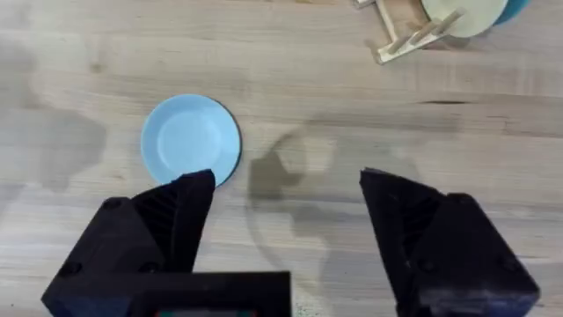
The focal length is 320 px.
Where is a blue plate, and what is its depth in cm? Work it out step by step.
Location: (191, 140)
Opposite edges: (141, 137), (241, 142)
Size in pixels = sqrt((241 - 141)**2 + (142 - 137)**2) = 100 px
Real size ~ 11.6 cm
Depth = focal length * real size / size in pixels = 320 * 11.6 / 100 = 37.1 cm
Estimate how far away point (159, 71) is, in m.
0.38
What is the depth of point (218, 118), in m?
0.37
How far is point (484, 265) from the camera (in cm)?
10.6
